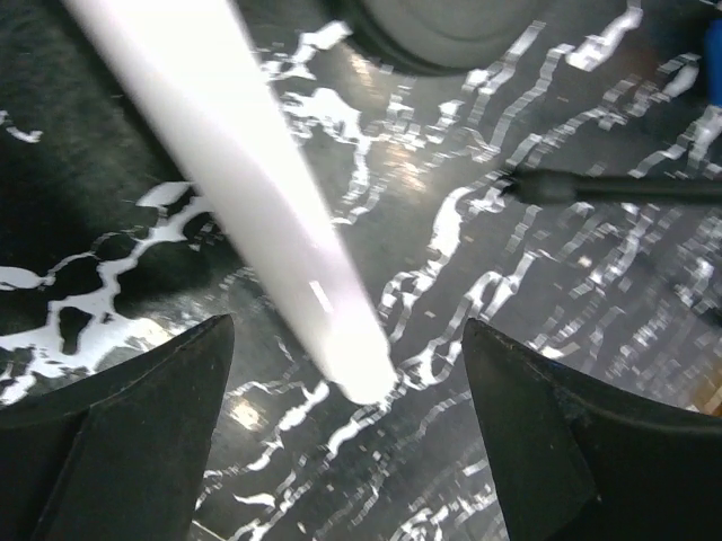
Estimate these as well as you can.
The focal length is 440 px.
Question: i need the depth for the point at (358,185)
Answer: 18.2 centimeters

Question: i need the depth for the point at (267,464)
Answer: 20.9 centimeters

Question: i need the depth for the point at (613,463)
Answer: 6.5 centimeters

